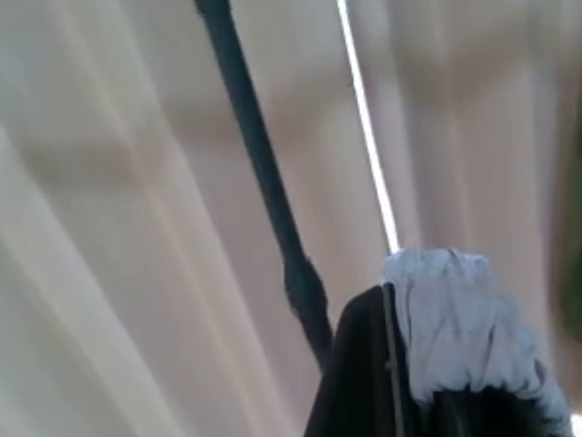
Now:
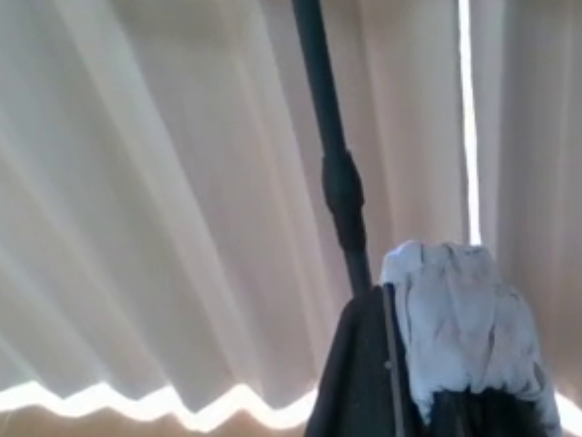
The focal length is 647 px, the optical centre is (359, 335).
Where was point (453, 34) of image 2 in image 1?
[361, 139]
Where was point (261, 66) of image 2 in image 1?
[182, 199]
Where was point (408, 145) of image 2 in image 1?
[334, 246]
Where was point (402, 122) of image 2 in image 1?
[325, 225]
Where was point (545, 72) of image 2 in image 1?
[447, 157]
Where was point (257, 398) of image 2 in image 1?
out of view
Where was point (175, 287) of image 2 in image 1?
[117, 434]
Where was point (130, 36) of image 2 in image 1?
[45, 194]
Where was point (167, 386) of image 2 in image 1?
out of view
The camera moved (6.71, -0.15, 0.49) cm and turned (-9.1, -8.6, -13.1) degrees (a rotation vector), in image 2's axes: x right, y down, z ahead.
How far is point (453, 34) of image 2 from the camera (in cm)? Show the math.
In image 1: (361, 139)
Lens distortion: small
Corrected for the turn = (361, 139) rotated by (9.1, 8.6, 13.1) degrees = (522, 34)
Parallax in x = 522 − 453 = 69 px
Pixels from centre = 522 − 359 = 163 px
Depth = (focal length × move right − pixels from centre × move ahead) / parallax = (647 × 6.71 − 163 × 0.49) / 69 = (4341.37 − 79.87) / 69 = 4261.5 / 69 = 61.8 cm
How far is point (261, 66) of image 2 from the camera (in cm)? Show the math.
In image 1: (182, 199)
Lens distortion: small
Corrected for the turn = (182, 199) rotated by (9.1, 8.6, 13.1) degrees = (324, 66)
Parallax in x = 324 − 261 = 63 px
Pixels from centre = 324 − 359 = -35 px
Depth = (focal length × move right − pixels from centre × move ahead) / parallax = (647 × 6.71 − (-35) × 0.49) / 63 = (4341.37 − (-17.15)) / 63 = 4358.52 / 63 = 69.2 cm
